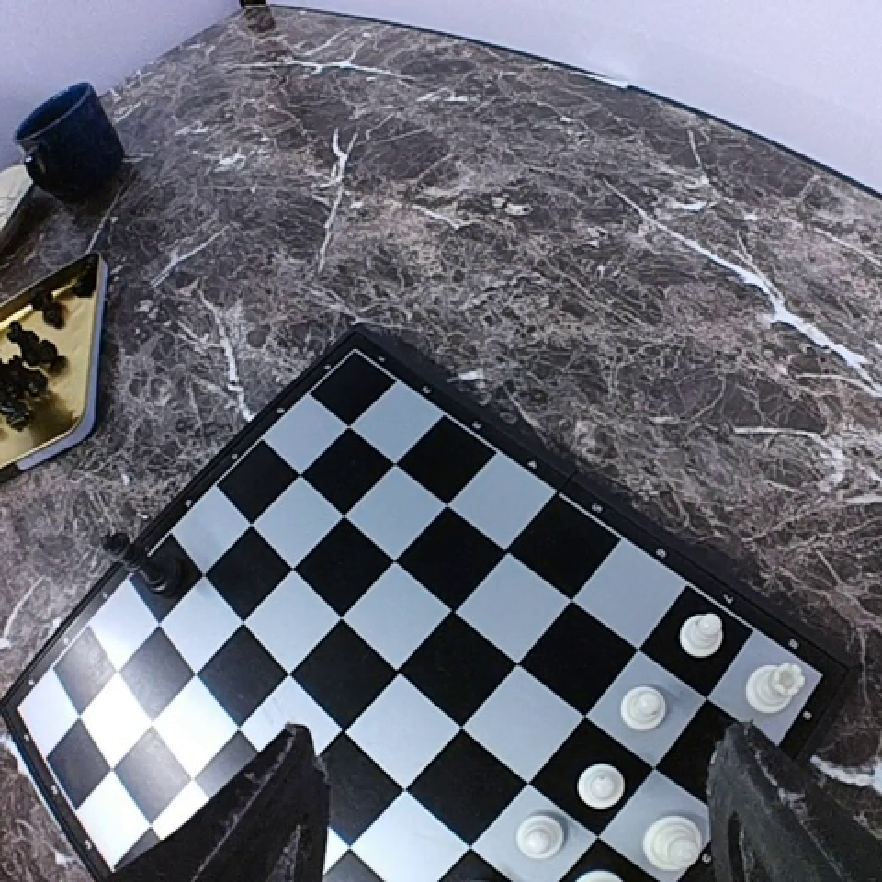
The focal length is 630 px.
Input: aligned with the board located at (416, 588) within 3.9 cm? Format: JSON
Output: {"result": false}
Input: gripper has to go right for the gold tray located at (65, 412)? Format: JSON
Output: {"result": false}
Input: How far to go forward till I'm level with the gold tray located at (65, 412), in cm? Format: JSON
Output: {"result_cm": 24.3}
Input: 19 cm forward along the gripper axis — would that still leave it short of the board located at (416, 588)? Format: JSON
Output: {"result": false}
